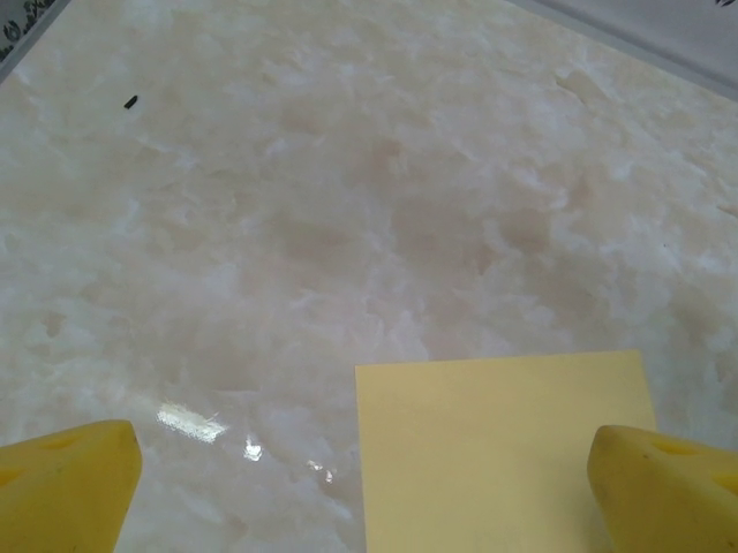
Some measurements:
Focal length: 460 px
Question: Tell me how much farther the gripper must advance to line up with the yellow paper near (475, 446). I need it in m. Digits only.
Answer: 0.126

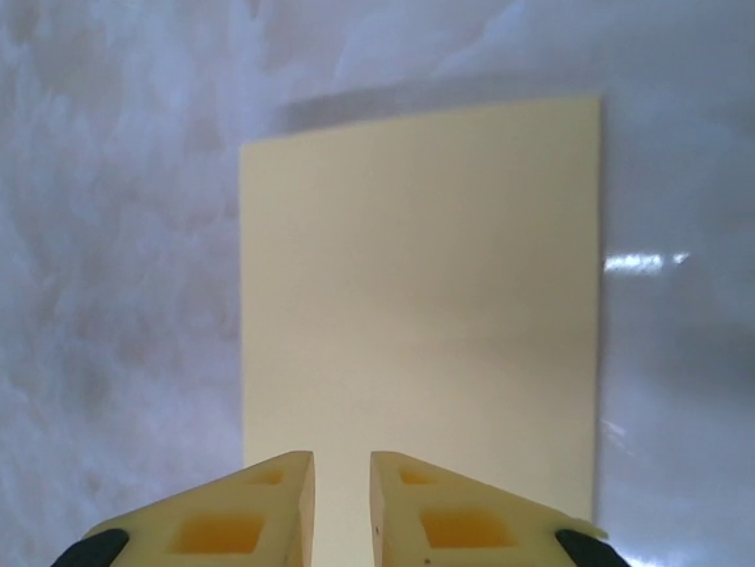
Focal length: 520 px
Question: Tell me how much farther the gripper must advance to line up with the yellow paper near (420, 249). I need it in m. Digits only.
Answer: 0.059

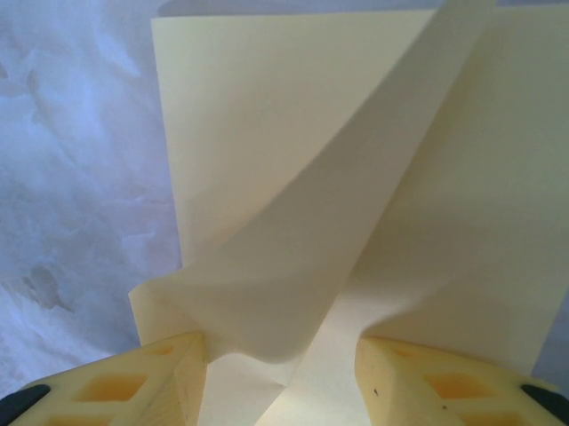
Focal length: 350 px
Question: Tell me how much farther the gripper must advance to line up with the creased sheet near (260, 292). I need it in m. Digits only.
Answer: 0.005

